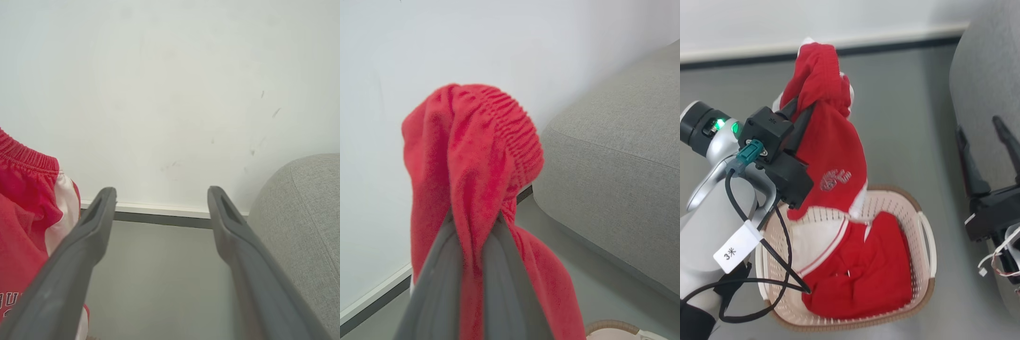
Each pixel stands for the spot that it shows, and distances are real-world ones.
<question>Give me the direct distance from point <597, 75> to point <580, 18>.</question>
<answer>218 mm</answer>
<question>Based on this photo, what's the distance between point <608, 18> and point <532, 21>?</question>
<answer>342 mm</answer>
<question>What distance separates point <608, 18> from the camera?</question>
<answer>758 mm</answer>
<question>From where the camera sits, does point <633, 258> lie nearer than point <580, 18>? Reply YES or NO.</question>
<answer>YES</answer>
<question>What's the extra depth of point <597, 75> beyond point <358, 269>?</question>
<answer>391 mm</answer>
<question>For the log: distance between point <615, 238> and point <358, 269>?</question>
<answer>534 mm</answer>
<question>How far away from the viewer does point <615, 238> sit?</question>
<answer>447 mm</answer>
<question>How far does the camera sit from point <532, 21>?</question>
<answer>554 mm</answer>
